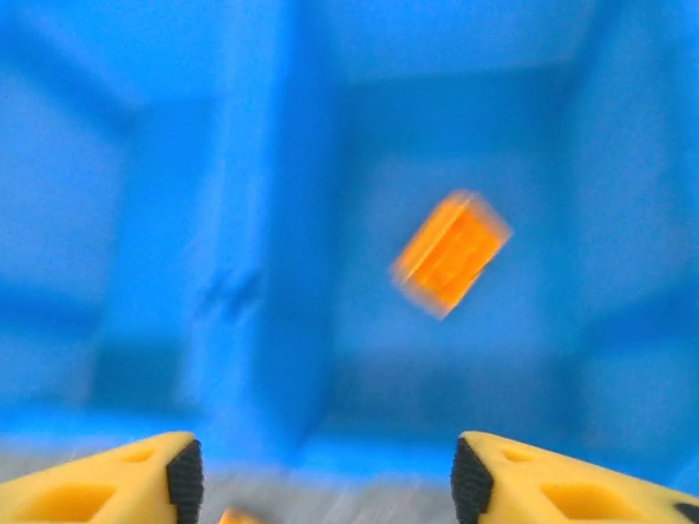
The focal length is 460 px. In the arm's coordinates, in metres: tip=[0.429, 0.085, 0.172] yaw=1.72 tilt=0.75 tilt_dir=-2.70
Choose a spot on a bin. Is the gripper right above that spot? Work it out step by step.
Bin: pixel (252, 236)
Spot straight below the gripper: (404, 420)
Offset right in the image ≈ -0.038 m
Offset up in the image ≈ 0.065 m
Image right, in the arm's axes = (cos(yaw), sin(yaw)) = (cos(1.72), sin(1.72)) = (-0.149, 0.989)
Image up, in the arm's axes = (-sin(yaw), cos(yaw)) = (-0.989, -0.149)
Move = offset right × image right + offset up × image up = -0.038 × (-0.149, 0.989) + 0.065 × (-0.989, -0.149) = (-0.059, -0.047) m
Target = tip + move = (0.429, 0.085) + (-0.059, -0.047) = (0.370, 0.038) m
Distance to move = √((-0.059)² + (-0.047)²) = 0.075 m
Lined up (within 0.02 m)? 0.075 ≥ 0.02, so no
